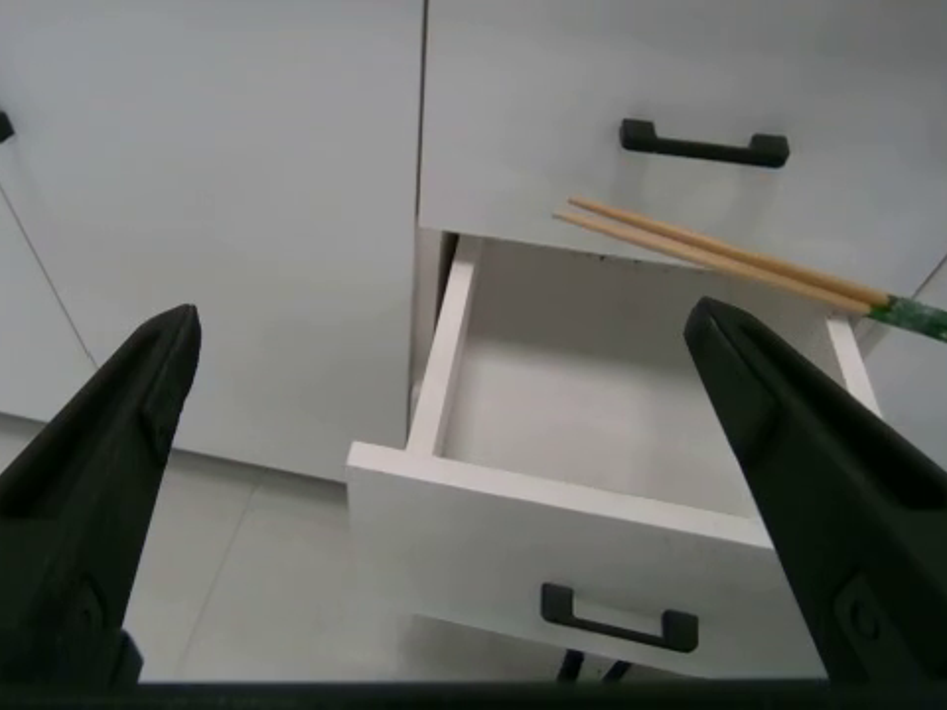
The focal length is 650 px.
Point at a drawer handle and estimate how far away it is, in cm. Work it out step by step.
Location: (766, 154)
Edges: (619, 134), (788, 153)
Size in the image = √((788 − 619)² + (153 − 134)²) = 170 px
Physical size ≈ 10.4 cm
Depth = focal length × physical size / size in the image = 650 × 10.4 / 170 = 39.8 cm
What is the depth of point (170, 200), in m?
0.557
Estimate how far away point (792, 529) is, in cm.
9.9
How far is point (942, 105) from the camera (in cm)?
38.1
